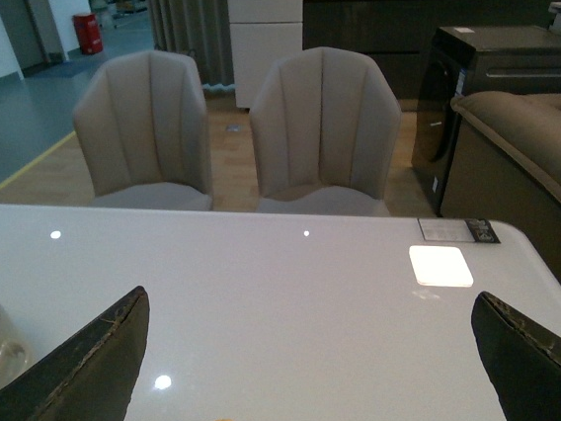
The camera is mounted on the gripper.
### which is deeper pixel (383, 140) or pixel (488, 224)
Pixel (383, 140).

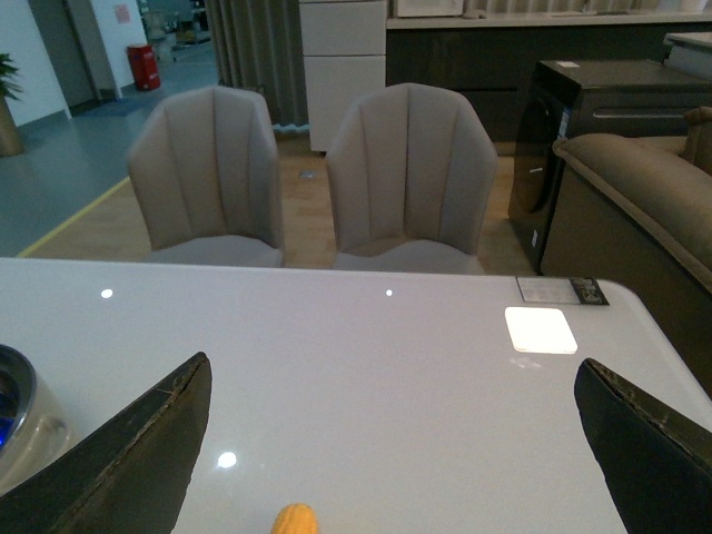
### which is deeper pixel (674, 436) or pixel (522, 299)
Pixel (522, 299).

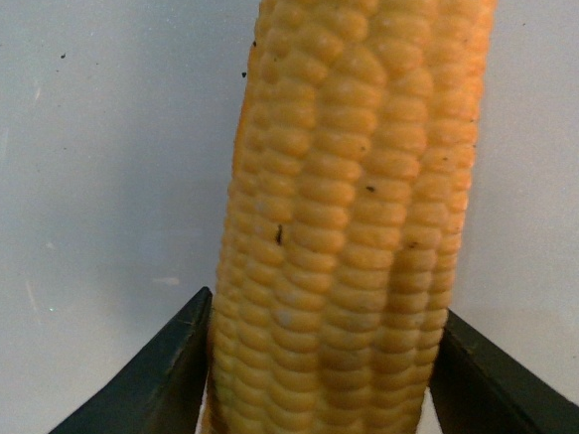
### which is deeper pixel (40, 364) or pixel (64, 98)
Pixel (40, 364).

